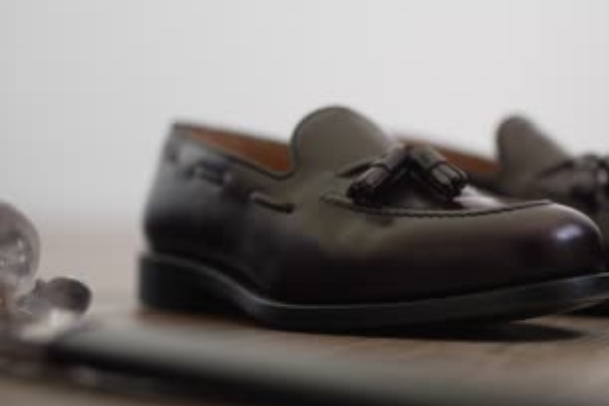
Operator: Estimate the physical length of the leather tassel detail @ [408, 166] from the picture.
[A] 1.5 inches
[B] 2.3 inches
Robot: B
